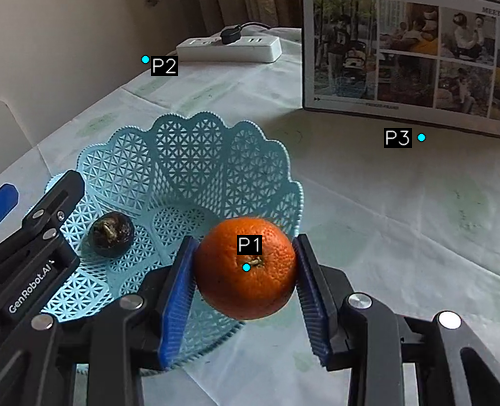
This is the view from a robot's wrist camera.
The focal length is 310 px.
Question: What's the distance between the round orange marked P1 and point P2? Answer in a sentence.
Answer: A string stretched from the round orange marked P1 to point P2 would measure 81.3 cm.

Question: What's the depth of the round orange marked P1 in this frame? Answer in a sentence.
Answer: The round orange marked P1 sits 9.8 cm from the camera.

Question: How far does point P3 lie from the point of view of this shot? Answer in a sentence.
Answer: In this image, the depth of point P3 is roughly 26.4 cm.

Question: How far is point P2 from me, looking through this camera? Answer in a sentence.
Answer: In this image, the depth of point P2 is roughly 73.9 cm.

